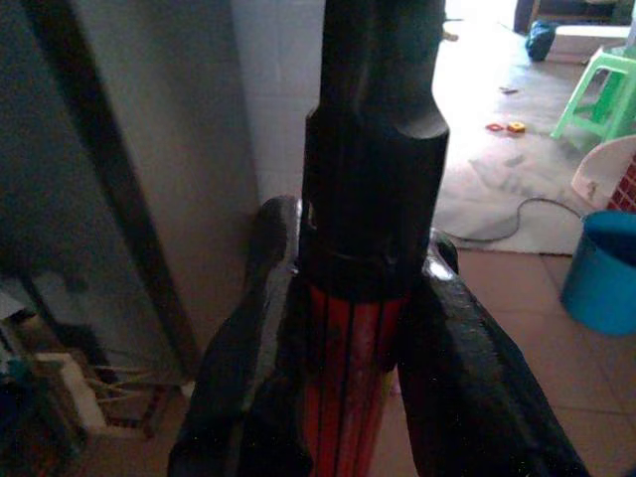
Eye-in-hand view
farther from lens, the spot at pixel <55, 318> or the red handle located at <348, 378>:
spot at pixel <55, 318>
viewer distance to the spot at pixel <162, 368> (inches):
32.1
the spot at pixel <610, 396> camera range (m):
0.920
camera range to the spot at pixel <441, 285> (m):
0.076
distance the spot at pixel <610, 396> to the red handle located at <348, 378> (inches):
43.8
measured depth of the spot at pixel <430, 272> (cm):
8.0
